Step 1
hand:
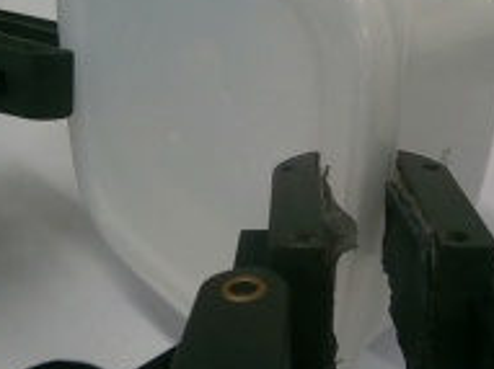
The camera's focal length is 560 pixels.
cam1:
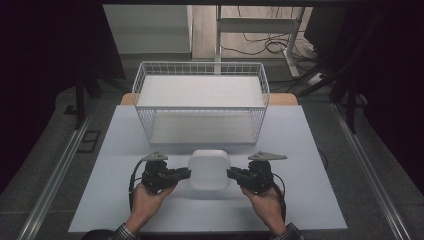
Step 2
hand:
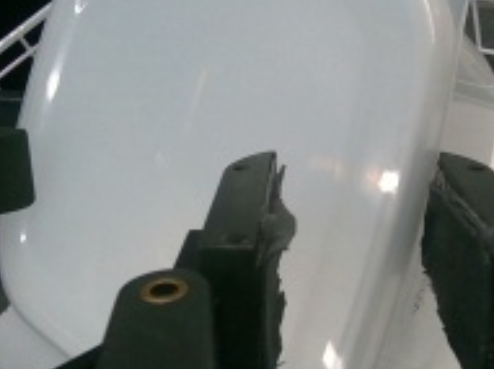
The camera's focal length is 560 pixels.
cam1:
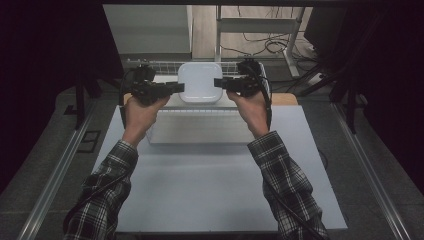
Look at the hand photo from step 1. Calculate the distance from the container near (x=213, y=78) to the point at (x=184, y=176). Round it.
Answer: 4 centimetres
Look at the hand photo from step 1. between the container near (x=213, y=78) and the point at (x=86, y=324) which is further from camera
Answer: the point at (x=86, y=324)
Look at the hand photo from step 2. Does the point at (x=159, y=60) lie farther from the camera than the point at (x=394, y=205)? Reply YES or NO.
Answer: YES
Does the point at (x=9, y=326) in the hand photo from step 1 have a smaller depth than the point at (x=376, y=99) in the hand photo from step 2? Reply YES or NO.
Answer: NO
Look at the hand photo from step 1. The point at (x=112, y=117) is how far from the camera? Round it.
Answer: 19 centimetres
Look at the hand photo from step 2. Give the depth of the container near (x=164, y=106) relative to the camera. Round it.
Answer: 17 centimetres
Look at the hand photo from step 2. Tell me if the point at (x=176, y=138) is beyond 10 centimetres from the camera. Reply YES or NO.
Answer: YES
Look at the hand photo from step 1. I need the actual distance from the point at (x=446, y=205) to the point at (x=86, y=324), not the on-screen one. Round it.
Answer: 20 centimetres
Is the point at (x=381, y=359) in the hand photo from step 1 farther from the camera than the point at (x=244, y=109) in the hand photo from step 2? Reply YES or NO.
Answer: YES
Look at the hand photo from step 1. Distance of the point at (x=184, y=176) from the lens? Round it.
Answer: 17 centimetres
